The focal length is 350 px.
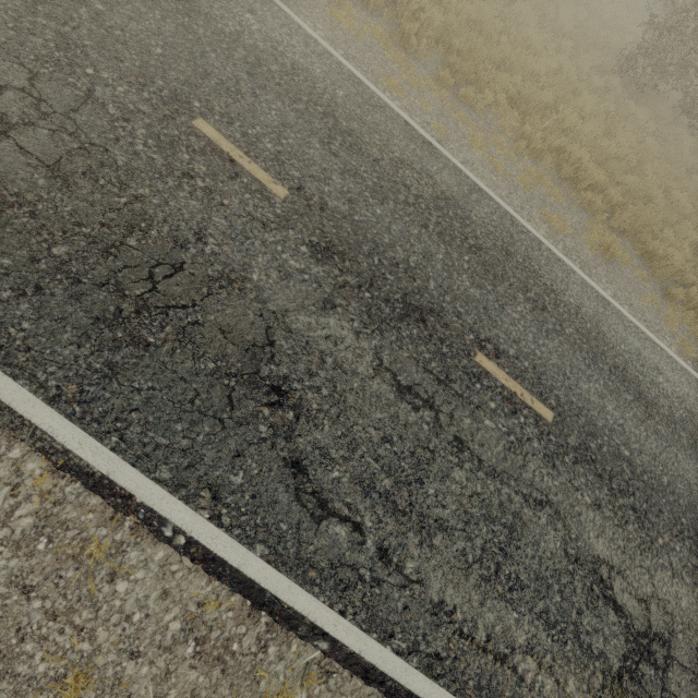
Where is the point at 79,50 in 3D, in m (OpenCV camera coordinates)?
(-3.34, -3.69, 4.32)

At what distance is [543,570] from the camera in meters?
4.27

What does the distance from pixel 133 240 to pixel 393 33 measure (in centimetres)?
793

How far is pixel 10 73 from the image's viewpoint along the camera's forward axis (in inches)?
153

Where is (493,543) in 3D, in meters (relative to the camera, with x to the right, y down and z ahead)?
(1.72, 2.32, 4.15)

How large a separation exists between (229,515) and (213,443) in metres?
0.69

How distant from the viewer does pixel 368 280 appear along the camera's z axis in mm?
4770

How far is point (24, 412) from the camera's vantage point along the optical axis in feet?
9.88

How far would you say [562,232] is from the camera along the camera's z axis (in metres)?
7.67

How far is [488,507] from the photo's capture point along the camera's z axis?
168 inches

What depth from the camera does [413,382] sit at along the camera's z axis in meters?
4.48

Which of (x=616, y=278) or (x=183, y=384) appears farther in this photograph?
(x=616, y=278)

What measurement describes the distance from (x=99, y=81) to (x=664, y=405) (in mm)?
10109

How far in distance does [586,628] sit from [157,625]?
4787 mm

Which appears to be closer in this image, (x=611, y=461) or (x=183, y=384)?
(x=183, y=384)

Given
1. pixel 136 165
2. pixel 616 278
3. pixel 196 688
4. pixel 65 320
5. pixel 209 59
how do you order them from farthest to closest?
1. pixel 616 278
2. pixel 209 59
3. pixel 136 165
4. pixel 65 320
5. pixel 196 688

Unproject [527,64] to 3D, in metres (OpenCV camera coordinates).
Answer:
(4.94, -7.87, 9.66)

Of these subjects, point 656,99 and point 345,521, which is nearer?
point 345,521

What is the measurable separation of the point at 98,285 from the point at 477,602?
525 cm

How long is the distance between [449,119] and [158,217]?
6625mm

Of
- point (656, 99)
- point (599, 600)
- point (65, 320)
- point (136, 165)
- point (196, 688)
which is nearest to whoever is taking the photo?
point (196, 688)

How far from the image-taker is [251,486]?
3436mm

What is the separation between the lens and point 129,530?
308 centimetres
